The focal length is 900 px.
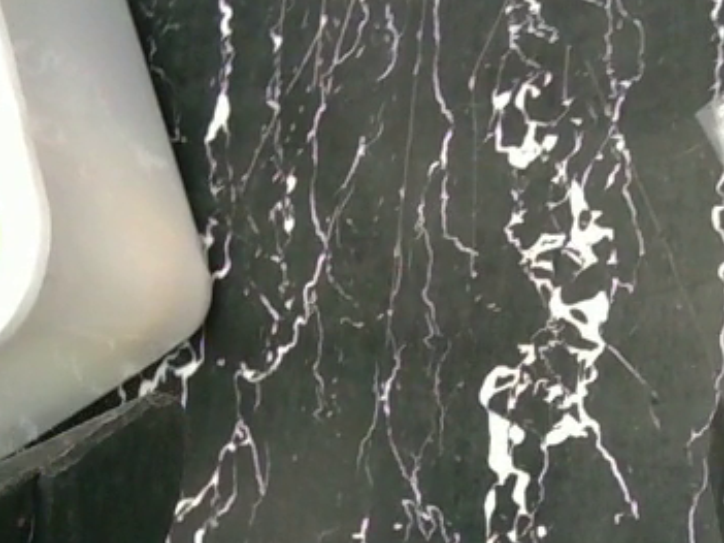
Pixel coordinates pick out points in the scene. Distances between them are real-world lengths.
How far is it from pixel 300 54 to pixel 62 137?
0.14 metres

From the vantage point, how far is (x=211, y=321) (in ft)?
1.64

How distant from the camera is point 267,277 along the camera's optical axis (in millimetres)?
482

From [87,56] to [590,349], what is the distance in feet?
0.96

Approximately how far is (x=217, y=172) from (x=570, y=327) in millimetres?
227

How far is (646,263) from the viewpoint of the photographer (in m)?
0.37

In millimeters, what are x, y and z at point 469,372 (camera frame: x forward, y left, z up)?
(407, -50, -46)

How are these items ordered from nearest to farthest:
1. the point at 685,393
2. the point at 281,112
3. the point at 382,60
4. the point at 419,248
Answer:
the point at 685,393 < the point at 419,248 < the point at 382,60 < the point at 281,112

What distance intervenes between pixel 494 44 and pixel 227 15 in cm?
17.4

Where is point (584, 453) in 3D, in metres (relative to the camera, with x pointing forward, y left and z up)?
(0.370, -0.095, -0.078)

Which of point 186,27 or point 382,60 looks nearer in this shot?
point 382,60

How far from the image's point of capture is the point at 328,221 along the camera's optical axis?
18.36 inches

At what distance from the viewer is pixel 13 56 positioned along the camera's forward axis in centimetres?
39.2

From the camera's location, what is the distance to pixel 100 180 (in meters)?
0.43

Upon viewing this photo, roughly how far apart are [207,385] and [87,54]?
17.9cm

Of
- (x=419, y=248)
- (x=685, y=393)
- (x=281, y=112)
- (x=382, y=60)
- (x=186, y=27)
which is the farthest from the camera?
(x=186, y=27)

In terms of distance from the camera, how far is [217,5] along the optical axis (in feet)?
1.76

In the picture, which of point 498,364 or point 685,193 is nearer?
point 685,193

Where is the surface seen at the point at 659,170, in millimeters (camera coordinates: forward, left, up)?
(373, -128, 44)

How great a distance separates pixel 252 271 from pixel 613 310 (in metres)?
0.20

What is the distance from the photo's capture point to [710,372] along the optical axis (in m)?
0.35

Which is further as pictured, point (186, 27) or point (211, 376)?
point (186, 27)

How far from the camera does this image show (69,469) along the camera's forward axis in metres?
0.11
